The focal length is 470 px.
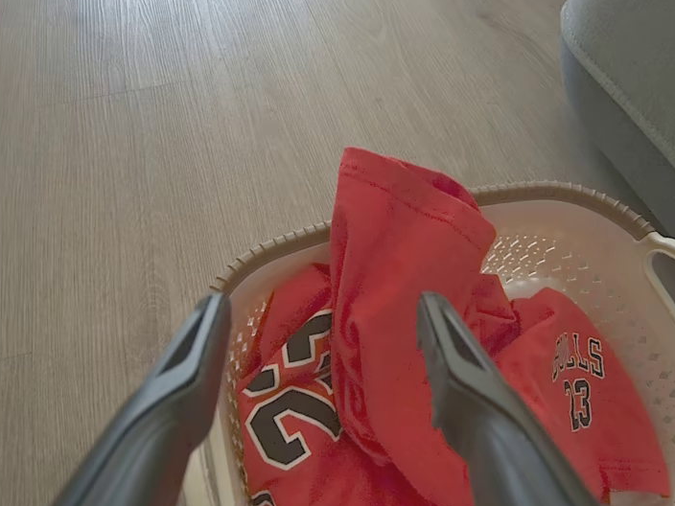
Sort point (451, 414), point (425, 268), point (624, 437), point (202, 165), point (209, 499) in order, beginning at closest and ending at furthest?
point (451, 414) → point (209, 499) → point (425, 268) → point (624, 437) → point (202, 165)

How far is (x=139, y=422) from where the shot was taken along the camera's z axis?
2.89 inches

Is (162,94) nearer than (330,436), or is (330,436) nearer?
(330,436)

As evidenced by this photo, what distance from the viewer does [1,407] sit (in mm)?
378

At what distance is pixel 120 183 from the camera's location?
497 millimetres

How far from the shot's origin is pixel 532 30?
0.66 meters

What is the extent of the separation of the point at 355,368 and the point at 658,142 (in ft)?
1.06

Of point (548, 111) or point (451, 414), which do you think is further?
point (548, 111)

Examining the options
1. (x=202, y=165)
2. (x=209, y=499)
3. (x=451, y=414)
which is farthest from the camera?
(x=202, y=165)

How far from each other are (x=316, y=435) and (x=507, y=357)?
12.4cm

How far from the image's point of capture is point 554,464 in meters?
0.07

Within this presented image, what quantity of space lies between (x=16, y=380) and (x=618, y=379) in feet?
1.54

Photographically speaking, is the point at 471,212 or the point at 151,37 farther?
the point at 151,37

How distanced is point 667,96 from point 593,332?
8.06 inches

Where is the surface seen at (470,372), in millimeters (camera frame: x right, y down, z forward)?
(25, 22, 87)

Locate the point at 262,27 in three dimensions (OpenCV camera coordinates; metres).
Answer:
(-0.105, -0.312, 0.641)

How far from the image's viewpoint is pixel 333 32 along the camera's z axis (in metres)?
0.64

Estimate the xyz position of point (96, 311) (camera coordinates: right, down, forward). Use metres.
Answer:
(-0.220, 0.054, 0.423)

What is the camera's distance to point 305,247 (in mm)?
292

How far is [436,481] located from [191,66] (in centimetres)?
55.4

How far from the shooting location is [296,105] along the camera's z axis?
0.56 metres

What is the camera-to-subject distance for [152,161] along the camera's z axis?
0.51 meters
